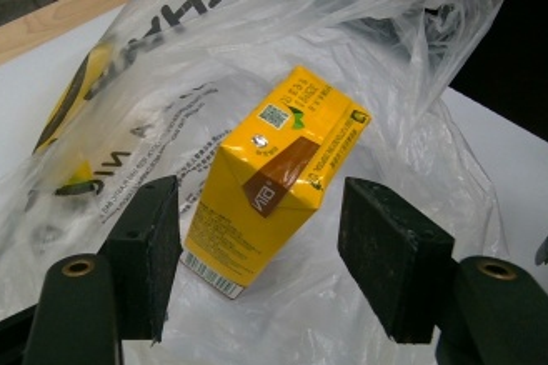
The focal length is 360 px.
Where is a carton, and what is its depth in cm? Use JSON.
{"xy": [272, 179], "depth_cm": 12.0}
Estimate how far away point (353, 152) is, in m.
0.278
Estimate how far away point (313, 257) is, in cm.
23.0
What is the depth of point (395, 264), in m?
0.078
